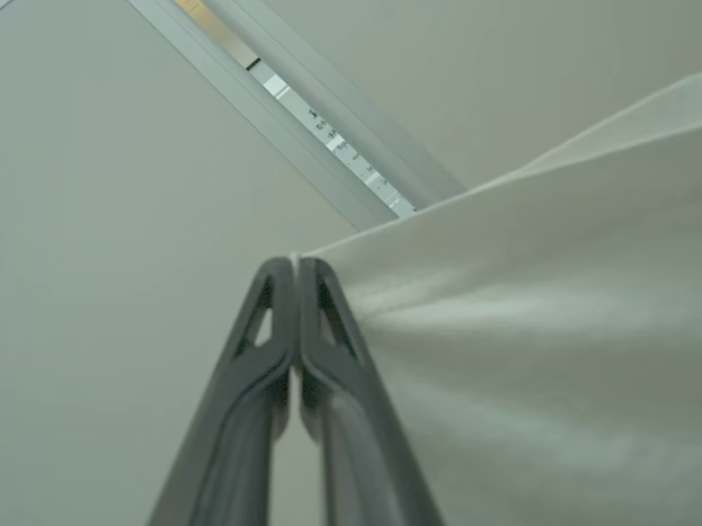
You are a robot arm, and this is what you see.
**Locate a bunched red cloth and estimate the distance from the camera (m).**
The camera can't see the bunched red cloth from here.

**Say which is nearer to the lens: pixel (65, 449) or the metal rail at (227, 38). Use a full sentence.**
Of pixel (65, 449) and the metal rail at (227, 38), nearest the camera position is pixel (65, 449).

